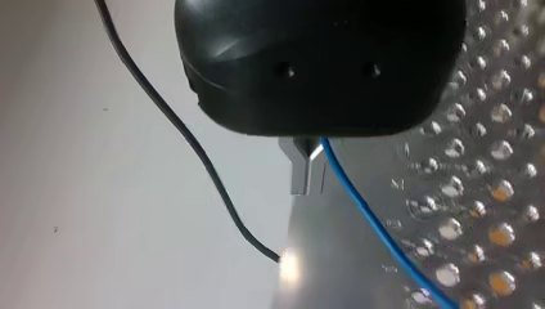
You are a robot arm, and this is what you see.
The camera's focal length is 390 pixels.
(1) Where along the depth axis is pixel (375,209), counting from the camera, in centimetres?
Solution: 18.5 centimetres
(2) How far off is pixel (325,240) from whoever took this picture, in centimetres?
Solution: 18.5 centimetres
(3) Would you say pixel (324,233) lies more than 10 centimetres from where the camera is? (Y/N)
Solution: Y
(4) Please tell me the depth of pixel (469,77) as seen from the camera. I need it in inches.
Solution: 7.9 inches
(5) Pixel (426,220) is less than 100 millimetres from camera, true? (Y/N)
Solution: N
